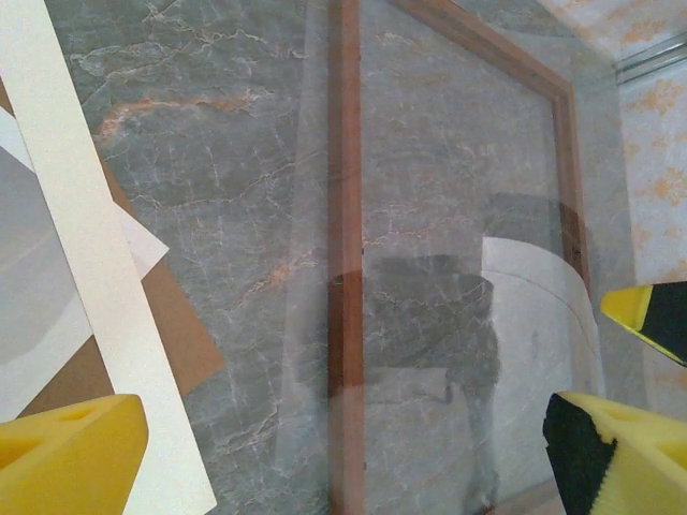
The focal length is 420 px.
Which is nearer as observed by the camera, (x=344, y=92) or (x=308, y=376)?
(x=308, y=376)

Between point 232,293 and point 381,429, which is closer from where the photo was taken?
point 232,293

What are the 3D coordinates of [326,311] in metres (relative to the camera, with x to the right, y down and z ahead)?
(-0.007, 0.033, 0.259)

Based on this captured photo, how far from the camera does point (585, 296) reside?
480 mm

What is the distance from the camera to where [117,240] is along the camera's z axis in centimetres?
19.1

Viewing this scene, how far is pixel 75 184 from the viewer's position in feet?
0.602

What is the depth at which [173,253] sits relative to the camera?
208 millimetres

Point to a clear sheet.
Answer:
(429,161)

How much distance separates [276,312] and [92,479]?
16.2cm

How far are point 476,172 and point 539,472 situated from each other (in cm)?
28.0

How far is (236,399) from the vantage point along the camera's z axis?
21.9 centimetres

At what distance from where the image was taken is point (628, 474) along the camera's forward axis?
0.067 metres

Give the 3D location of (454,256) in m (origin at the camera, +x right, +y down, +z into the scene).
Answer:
(0.094, -0.001, 0.341)

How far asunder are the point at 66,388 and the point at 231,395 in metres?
0.075

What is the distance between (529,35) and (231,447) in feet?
1.659

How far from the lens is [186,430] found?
0.655 ft

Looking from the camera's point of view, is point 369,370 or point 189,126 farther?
point 369,370

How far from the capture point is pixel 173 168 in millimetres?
212
